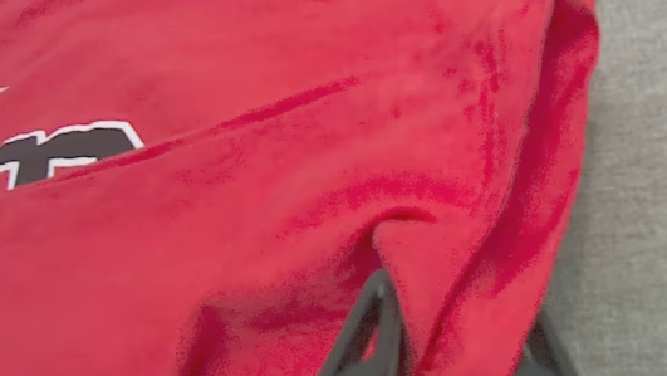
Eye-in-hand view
### Guess how far the garment at pixel (157,223) is from the lens.
approximately 17.3 cm

### Please compute the straight-line distance between the garment at pixel (157,223) and point (343,274).
approximately 6.7 cm

### Say the depth of point (234,270).
approximately 14.2 cm

### please estimate depth for point (278,359)
approximately 13.5 cm

### the depth at point (343,274)?
approximately 12.6 cm

### what is distance of point (359,206) to the camera
approximately 13.3 cm

